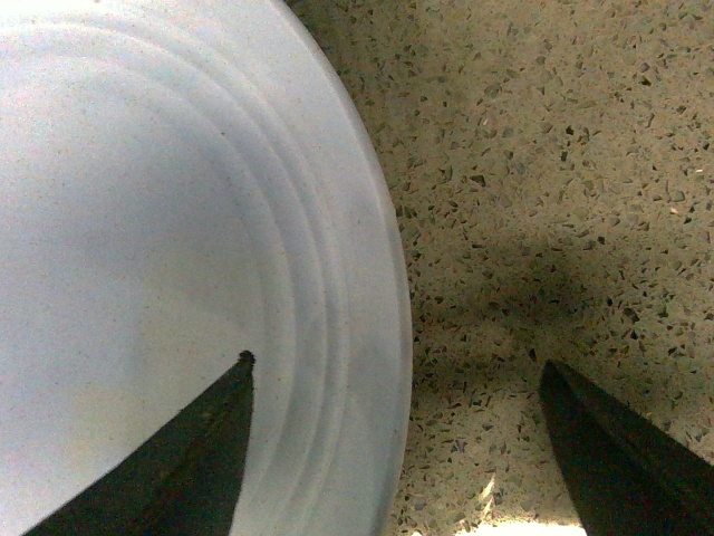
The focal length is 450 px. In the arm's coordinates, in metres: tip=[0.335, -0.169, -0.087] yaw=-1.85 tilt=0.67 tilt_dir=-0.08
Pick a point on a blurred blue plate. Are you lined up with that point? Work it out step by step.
Blurred blue plate: at (169, 223)
Going straight down, the gripper lands at: (392, 373)
Error right in the image ≈ -0.060 m
Error up in the image ≈ 0.037 m
Image right, in the arm's axes = (cos(yaw), sin(yaw)) = (cos(-1.85), sin(-1.85)) = (-0.276, -0.961)
Image up, in the arm's axes = (-sin(yaw), cos(yaw)) = (0.961, -0.276)
Move = error right × image right + error up × image up = -0.060 × (-0.276, -0.961) + 0.037 × (0.961, -0.276) = (0.052, 0.047) m
New position = tip + move = (0.335, -0.169) + (0.052, 0.047) = (0.387, -0.122) m
Distance to move = √(0.052² + 0.047²) = 0.070 m
Lined up (within 0.02 m)? 0.070 ≥ 0.02, so no
